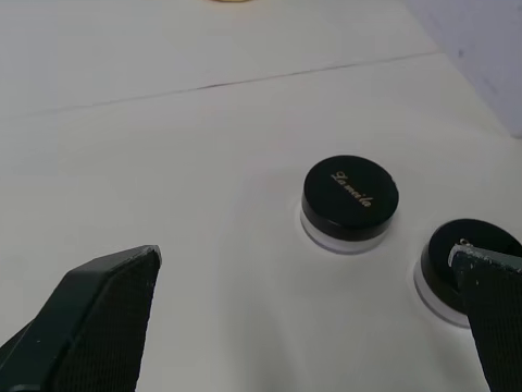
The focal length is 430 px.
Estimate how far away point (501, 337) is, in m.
0.082
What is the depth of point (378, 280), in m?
0.225
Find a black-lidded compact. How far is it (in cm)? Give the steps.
Location: (349, 203)
Endpoints: (332, 251), (363, 158)
Span in the image = √((363 - 332)² + (251 - 158)²) = 98 px
True span ≈ 5.5 cm
Distance = focal length · true span / span in the image = 430 · 5.5 / 98 = 24.1 cm
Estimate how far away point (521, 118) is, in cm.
28.4
